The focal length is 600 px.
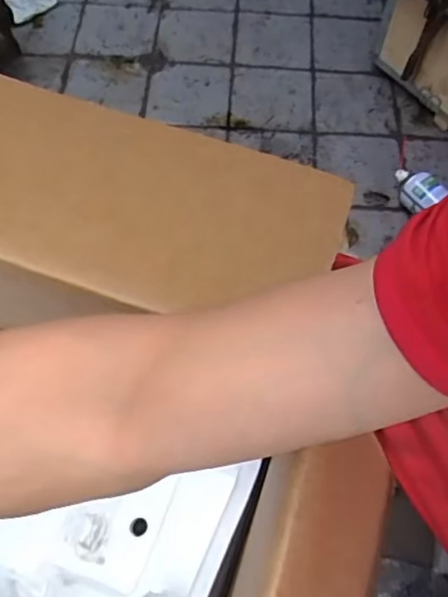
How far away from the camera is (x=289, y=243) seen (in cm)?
48.1

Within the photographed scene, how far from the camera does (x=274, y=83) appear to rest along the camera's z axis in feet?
3.572

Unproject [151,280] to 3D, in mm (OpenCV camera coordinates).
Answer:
(-50, -14, 419)

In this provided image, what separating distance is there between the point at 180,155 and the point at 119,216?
0.106m

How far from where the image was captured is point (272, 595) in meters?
0.342

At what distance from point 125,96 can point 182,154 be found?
0.617 meters

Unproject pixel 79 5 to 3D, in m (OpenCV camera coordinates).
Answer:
(-0.297, -0.599, 1.173)

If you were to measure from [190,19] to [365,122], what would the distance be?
1.396 feet

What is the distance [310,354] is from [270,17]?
3.526 ft

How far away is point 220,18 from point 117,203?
84.6 centimetres

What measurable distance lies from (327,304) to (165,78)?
3.081 feet

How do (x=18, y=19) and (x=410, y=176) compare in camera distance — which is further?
(x=18, y=19)

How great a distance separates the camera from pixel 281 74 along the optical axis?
109.9 centimetres

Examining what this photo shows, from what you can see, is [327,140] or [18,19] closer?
[327,140]

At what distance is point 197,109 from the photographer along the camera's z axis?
1.065 meters

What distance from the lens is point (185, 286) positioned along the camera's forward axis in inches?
16.55

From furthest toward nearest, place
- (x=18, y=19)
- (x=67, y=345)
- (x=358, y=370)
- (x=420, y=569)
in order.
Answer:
(x=18, y=19)
(x=420, y=569)
(x=67, y=345)
(x=358, y=370)

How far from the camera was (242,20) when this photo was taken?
3.771 feet

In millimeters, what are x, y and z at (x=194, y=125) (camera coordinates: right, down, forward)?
(-53, -312, 1053)

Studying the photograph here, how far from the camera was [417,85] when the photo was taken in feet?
3.296

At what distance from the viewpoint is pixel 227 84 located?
108.3 cm

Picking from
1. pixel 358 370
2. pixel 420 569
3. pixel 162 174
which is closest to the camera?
pixel 358 370

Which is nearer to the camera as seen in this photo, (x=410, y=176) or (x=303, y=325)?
(x=303, y=325)
